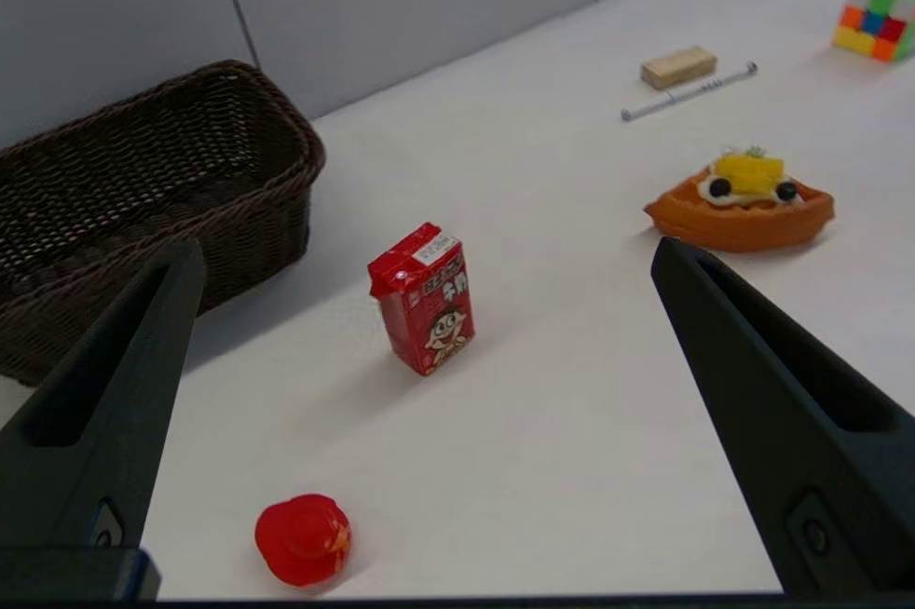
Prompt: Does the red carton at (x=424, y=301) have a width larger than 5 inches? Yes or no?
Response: no

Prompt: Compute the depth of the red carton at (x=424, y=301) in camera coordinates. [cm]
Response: 34.4

